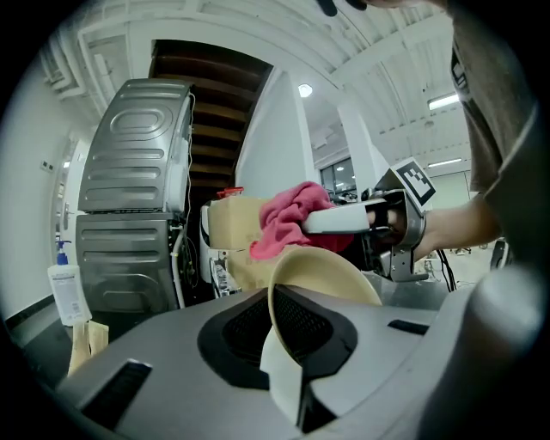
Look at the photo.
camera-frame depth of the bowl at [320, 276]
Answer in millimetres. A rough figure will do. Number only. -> 139
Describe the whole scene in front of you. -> You are in a bright indoor space with a white ceiling, where two metal-backed appliances are stacked on the left beside a pump bottle. A person's arm with a hand-held device is near a pink cloth, and a cream-coloured bowl-like object is at your gripper. A wooden staircase seen from below and cardboard-coloured boxes are in the background.
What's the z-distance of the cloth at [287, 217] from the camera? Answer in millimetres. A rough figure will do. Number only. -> 144
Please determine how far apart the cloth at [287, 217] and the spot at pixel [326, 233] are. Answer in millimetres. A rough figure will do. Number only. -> 47
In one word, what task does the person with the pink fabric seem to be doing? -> Wiping
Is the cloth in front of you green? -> No, the cloth is pink.
